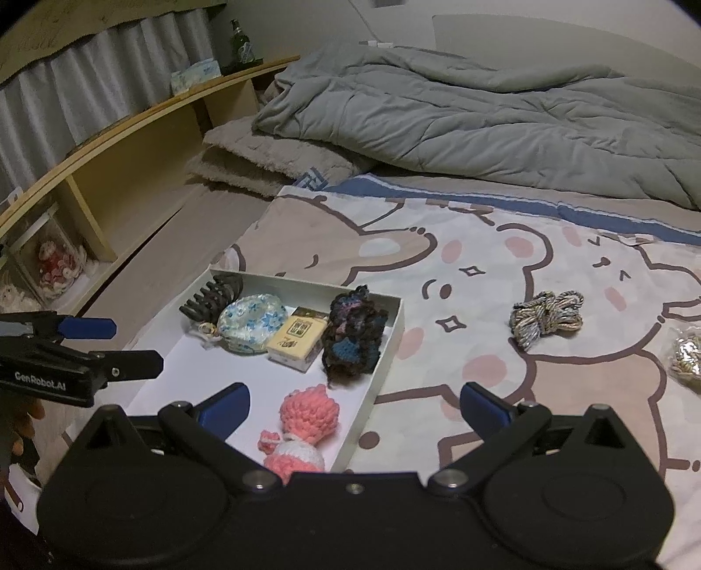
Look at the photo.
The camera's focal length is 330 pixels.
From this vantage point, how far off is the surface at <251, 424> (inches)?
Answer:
about 12.7 in
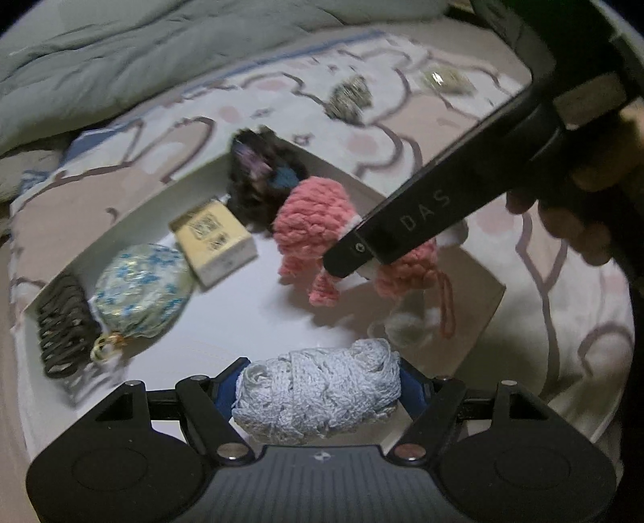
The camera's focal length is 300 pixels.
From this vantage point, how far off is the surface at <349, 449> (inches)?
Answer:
about 2.5 in
